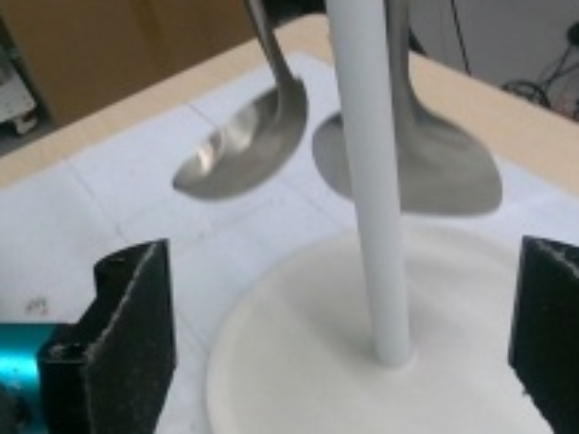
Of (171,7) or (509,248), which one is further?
(171,7)

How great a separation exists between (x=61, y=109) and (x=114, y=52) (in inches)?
9.46

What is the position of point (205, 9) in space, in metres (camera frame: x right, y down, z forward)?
(-0.264, -0.649, 1.984)

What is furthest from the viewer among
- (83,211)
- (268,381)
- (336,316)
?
(83,211)

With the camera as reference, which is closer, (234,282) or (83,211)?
(234,282)

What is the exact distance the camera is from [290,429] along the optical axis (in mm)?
307

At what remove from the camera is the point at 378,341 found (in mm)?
315

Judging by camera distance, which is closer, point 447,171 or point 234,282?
point 447,171

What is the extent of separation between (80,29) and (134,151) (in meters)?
1.43

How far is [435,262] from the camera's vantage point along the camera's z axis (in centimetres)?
37.7

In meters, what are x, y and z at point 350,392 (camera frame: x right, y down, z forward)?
(0.032, 0.092, 0.318)

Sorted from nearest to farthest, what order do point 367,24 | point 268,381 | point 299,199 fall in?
point 367,24 < point 268,381 < point 299,199

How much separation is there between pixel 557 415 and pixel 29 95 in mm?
2252

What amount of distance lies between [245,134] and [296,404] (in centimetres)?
14.7

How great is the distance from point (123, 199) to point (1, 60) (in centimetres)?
198.5

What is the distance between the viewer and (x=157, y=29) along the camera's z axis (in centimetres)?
193.5

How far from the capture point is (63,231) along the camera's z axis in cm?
49.0

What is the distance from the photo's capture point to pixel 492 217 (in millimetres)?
413

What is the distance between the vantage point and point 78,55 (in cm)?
185.8

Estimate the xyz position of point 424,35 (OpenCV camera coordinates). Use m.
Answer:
(0.444, -0.597, 2.085)

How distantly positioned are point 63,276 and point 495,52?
5.744 feet

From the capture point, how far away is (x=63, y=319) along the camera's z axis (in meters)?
0.41

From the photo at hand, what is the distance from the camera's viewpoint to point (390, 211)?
0.26 metres
